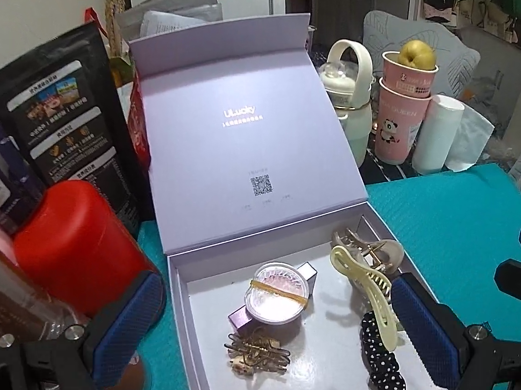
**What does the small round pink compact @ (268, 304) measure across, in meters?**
0.048 m

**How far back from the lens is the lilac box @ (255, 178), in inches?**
11.2 in

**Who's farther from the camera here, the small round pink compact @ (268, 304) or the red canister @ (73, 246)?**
the small round pink compact

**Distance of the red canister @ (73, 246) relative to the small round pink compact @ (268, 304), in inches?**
6.2 in

